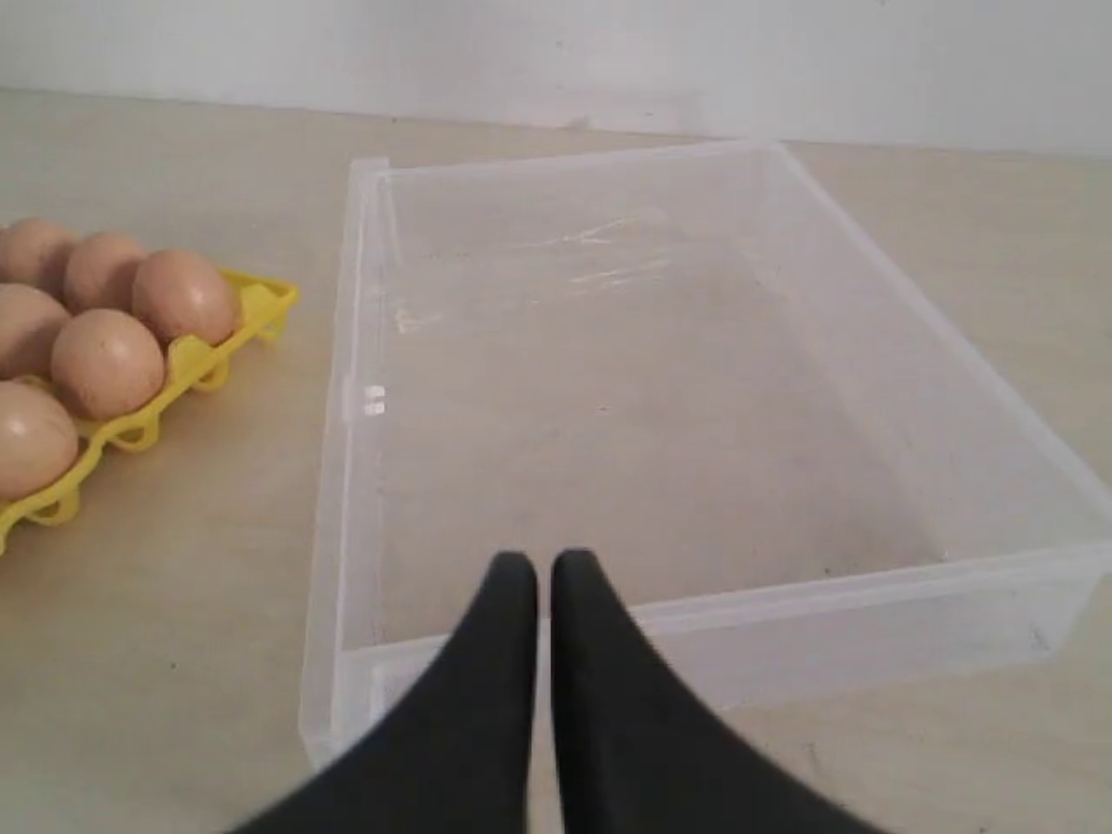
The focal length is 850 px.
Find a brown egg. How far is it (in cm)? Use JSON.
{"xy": [106, 364], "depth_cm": 36.7}
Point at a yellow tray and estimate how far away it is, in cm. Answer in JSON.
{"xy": [198, 365], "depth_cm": 40.4}
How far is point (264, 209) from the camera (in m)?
0.597
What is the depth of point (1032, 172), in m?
0.589
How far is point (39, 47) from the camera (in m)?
0.808
